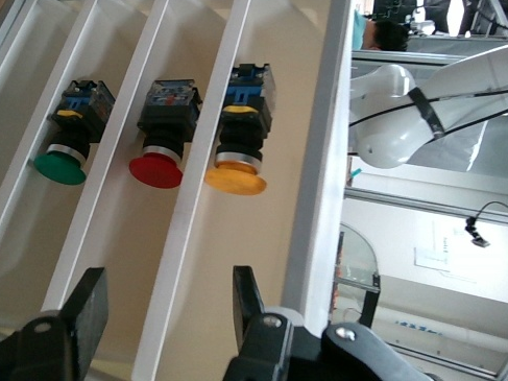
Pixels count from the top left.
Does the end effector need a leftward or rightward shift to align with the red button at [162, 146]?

Relative to the gripper, the red button at [162, 146] is on the left.

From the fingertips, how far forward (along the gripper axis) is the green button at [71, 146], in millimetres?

The forward offset of the green button at [71, 146] from the gripper's fingertips along the gripper's pointing direction is 134 millimetres.

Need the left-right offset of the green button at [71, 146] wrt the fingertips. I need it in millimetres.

Measured sideways from the fingers, the position of the green button at [71, 146] is 81 millimetres to the left.

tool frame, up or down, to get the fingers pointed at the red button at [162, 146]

For pointing at the red button at [162, 146], the required vertical shift in the end effector's frame is up.

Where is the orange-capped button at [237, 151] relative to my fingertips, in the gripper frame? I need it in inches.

The fingertips will meet the orange-capped button at [237, 151] after a gripper-frame move of 1.4 inches to the right, 1.8 inches up and 3.1 inches forward.

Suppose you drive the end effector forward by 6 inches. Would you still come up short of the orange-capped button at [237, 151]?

No.

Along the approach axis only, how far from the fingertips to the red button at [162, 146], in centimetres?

Along where the gripper points, the separation between its tips and the red button at [162, 146] is 11.6 centimetres.

